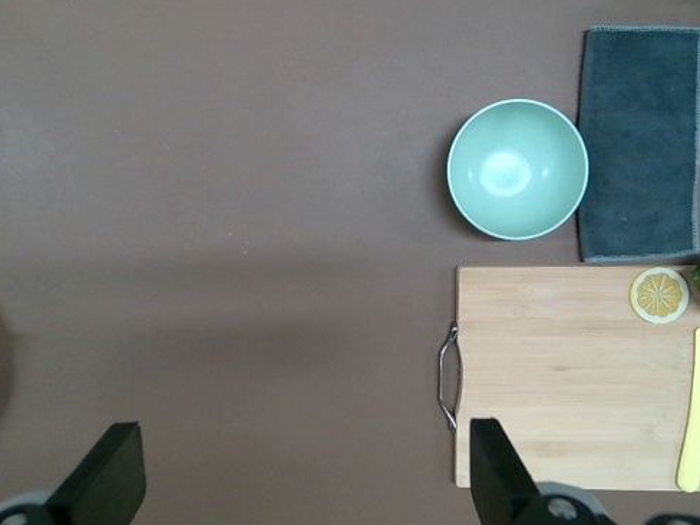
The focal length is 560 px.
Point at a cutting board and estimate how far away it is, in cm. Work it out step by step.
Pixel: (585, 382)
Edges: (614, 488), (618, 266)
Size in the image = √((618 - 614)² + (488 - 266)²) = 222 px
True size ≈ 23.5 cm
Depth = focal length · true size / size in the image = 560 · 23.5 / 222 = 59.3 cm
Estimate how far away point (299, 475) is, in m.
0.602
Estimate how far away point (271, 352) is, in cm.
59.6
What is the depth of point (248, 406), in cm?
60.0
